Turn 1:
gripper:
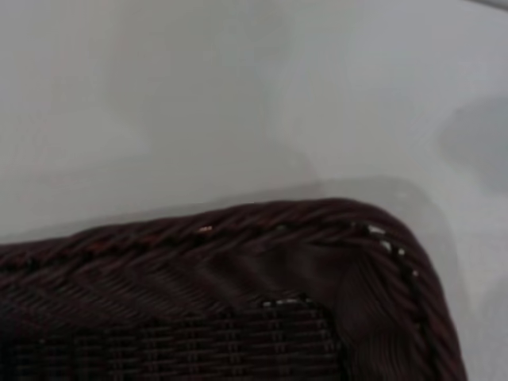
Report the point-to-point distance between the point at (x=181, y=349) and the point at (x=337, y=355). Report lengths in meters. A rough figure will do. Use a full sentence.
The direct distance between the point at (x=181, y=349) and the point at (x=337, y=355) works out to 0.09 meters.
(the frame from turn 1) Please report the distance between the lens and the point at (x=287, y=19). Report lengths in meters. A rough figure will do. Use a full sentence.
The camera's distance to the point at (x=287, y=19) comes out to 0.31 meters.
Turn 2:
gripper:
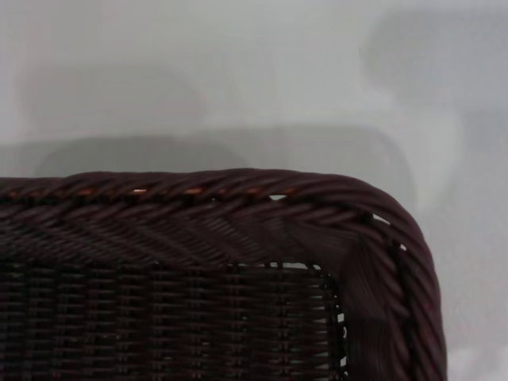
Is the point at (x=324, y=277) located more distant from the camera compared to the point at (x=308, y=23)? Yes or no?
No
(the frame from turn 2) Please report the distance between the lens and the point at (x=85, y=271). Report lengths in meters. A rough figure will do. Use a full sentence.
Looking through the camera, the point at (x=85, y=271) is about 0.26 meters away.
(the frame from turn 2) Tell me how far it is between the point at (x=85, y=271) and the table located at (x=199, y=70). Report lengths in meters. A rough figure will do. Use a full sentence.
Measured point to point, the point at (x=85, y=271) and the table located at (x=199, y=70) are 0.14 meters apart.
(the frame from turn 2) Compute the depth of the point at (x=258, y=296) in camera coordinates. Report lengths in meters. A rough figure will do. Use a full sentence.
The distance from the camera to the point at (x=258, y=296) is 0.26 meters.
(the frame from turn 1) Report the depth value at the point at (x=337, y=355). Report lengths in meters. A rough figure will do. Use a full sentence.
The estimated depth of the point at (x=337, y=355) from the camera is 0.27 meters.
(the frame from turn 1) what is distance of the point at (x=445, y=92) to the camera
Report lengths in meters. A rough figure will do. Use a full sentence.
Seen from the camera, the point at (x=445, y=92) lies at a depth of 0.30 meters.
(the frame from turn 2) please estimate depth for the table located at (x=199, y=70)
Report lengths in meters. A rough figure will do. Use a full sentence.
Looking through the camera, the table located at (x=199, y=70) is about 0.30 meters away.
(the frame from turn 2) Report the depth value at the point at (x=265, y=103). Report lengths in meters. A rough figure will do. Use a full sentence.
The range from the camera to the point at (x=265, y=103) is 0.30 meters.
